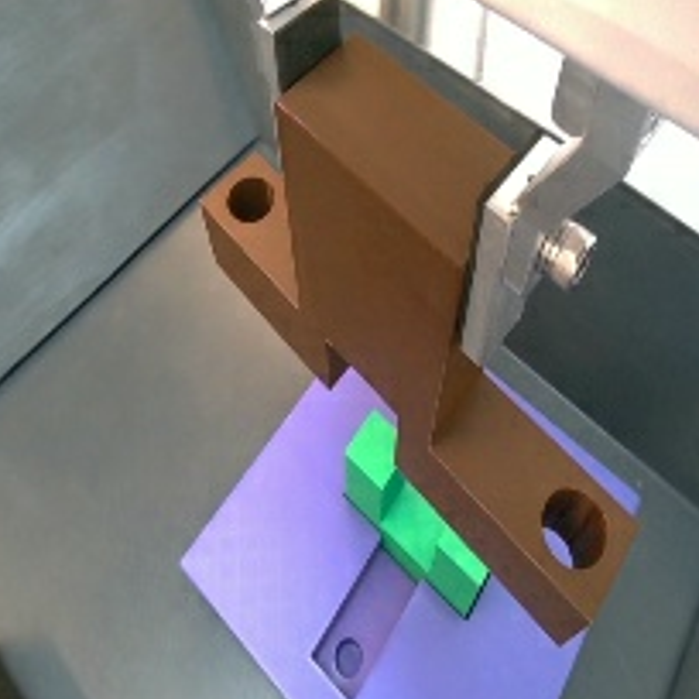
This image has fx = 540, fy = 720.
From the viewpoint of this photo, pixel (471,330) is 13 cm away.
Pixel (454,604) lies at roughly 34 cm from the camera.
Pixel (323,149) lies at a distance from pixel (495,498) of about 10 cm.
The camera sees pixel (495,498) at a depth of 17 cm.
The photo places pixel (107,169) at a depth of 52 cm.
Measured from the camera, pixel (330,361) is 21 cm away.
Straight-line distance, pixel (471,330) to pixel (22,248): 48 cm.
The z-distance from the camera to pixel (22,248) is 48 cm.
